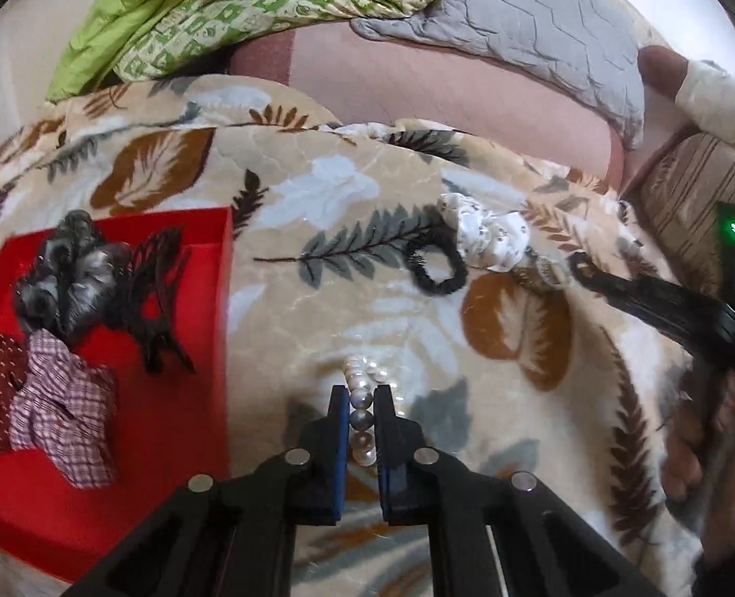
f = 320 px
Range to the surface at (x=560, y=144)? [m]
0.452 m
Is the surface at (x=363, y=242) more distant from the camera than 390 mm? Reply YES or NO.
NO
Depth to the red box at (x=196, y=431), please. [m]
0.138 m
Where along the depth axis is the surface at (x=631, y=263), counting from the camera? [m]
0.360 m
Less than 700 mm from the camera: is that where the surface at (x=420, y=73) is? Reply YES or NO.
YES
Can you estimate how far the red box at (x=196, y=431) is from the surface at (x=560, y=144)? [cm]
65.2 cm
